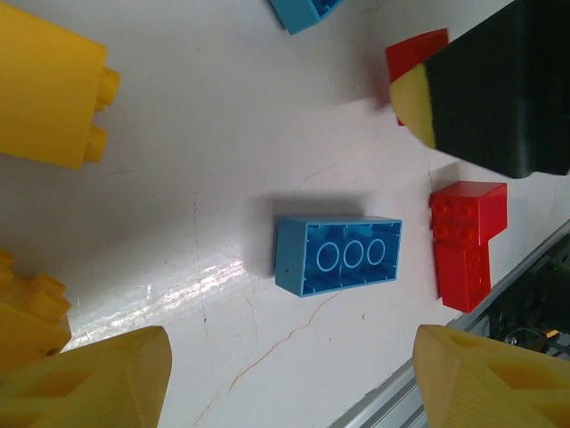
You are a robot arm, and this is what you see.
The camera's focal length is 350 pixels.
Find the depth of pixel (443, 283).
about 24.4 centimetres
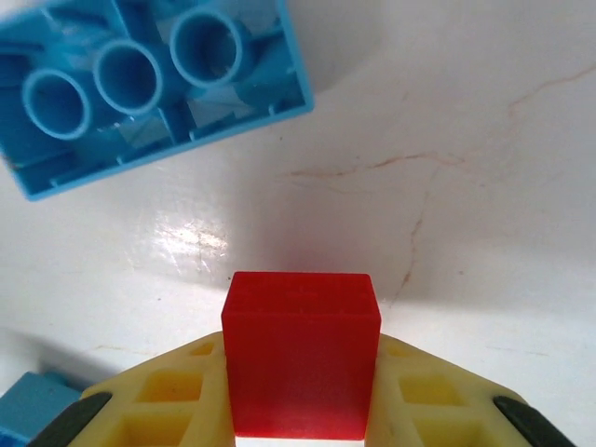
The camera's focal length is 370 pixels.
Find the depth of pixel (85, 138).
about 8.4 centimetres
